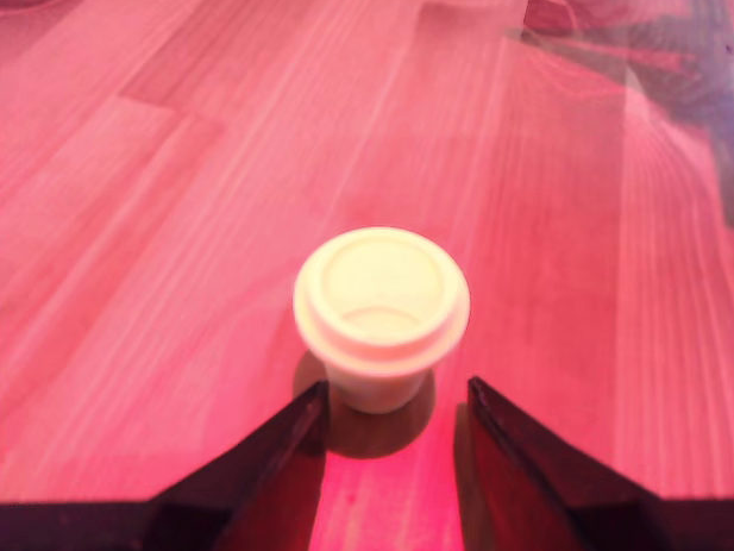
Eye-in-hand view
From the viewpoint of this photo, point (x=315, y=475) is 11.7 cm away.
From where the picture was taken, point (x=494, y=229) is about 17.4 cm away.
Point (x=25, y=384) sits 13.7 cm from the camera.
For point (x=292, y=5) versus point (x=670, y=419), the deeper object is point (x=292, y=5).
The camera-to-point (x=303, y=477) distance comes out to 10.8 cm.
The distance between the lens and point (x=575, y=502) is 7.7 cm.
